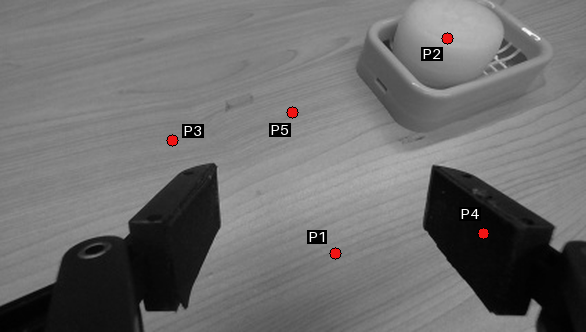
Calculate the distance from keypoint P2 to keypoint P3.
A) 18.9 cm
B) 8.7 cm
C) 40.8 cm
A
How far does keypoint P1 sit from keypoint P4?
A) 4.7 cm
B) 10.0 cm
B
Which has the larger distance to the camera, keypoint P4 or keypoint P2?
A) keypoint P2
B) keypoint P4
A
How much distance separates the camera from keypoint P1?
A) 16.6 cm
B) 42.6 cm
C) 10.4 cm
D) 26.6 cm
A
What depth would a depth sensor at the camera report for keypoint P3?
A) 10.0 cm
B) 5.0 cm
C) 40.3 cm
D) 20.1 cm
D
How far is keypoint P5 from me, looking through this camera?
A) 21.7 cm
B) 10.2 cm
A
